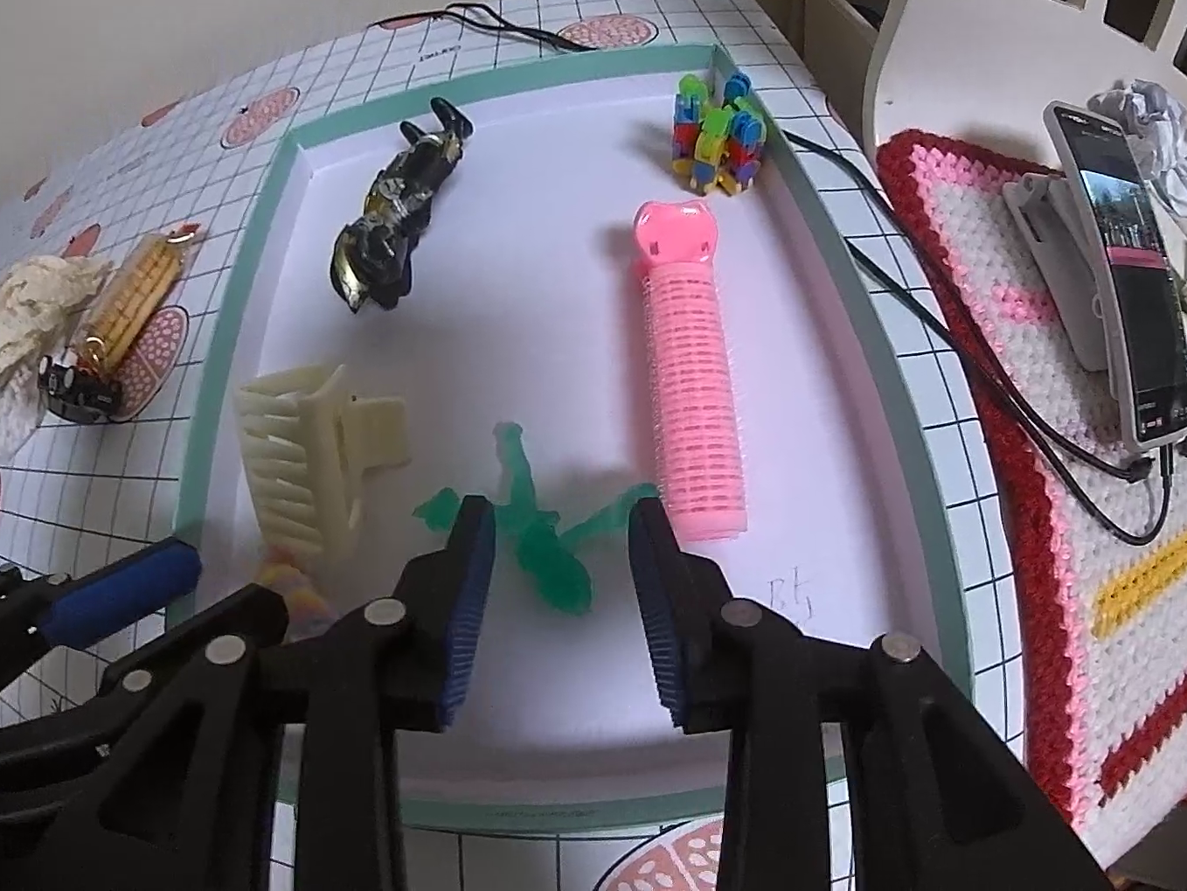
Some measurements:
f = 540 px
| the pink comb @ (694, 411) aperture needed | 2.2 centimetres |
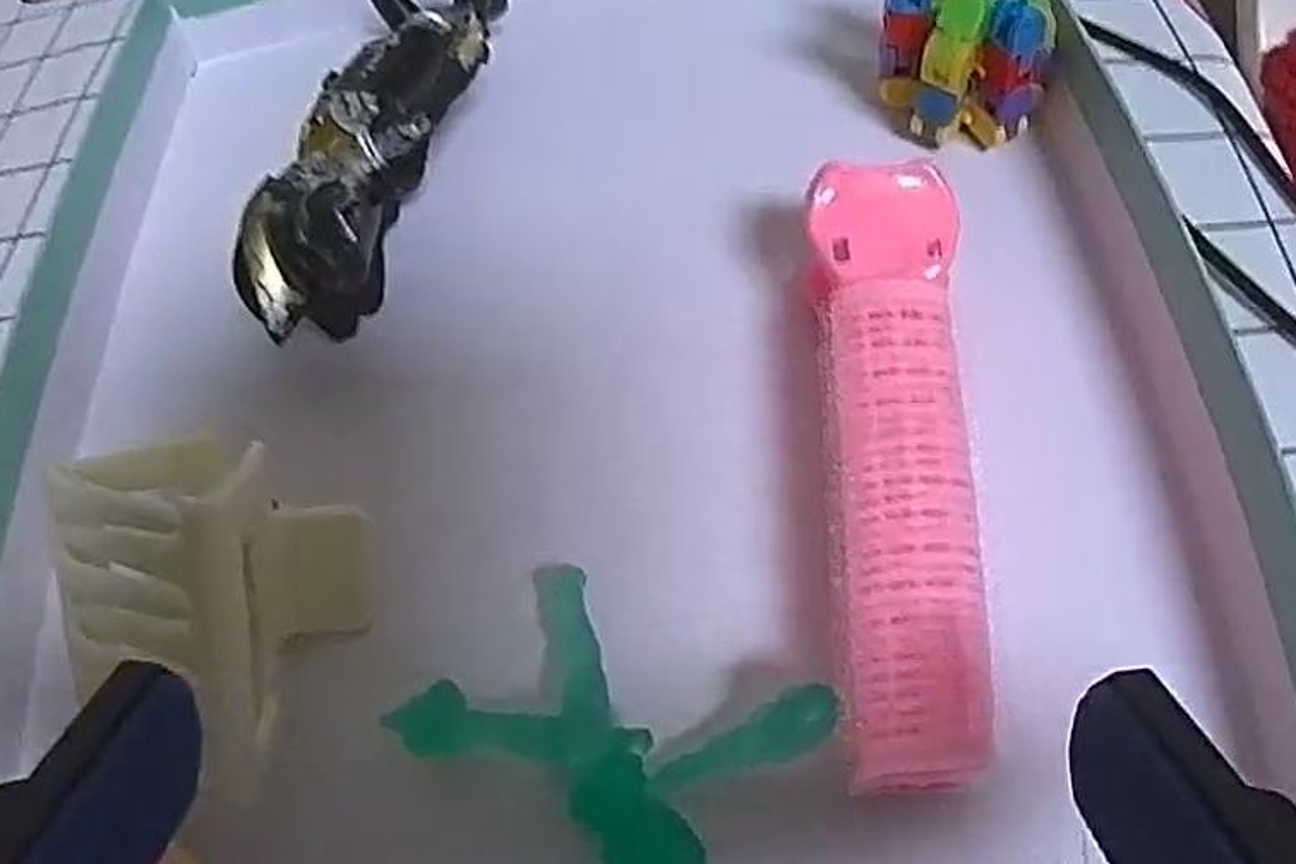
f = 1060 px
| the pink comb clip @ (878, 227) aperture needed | 2.2 centimetres |
